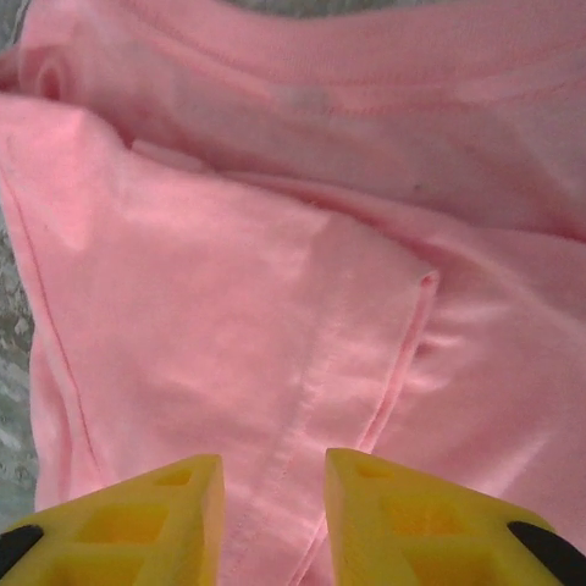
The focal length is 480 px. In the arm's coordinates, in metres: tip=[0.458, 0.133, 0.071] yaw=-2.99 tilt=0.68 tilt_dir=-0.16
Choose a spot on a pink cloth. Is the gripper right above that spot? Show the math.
Pink cloth: pixel (366, 231)
Spot straight below the gripper: (383, 385)
Gap right in the picture ≈ -0.006 m
Gap up in the picture ≈ 0.041 m
Picture right, in the arm's axes = (cos(yaw), sin(yaw)) = (cos(-2.99), sin(-2.99)) = (-0.989, -0.151)
Picture up, in the arm's axes = (-sin(yaw), cos(yaw)) = (0.151, -0.989)
Move = gap right × picture right + gap up × picture up = -0.006 × (-0.989, -0.151) + 0.041 × (0.151, -0.989) = (0.012, -0.040) m
New position = tip + move = (0.458, 0.133) + (0.012, -0.040) = (0.470, 0.093) m
Distance to move = √(0.012² + (-0.040)²) = 0.042 m
Lined up (within 0.02 m)? 0.042 ≥ 0.02, so no
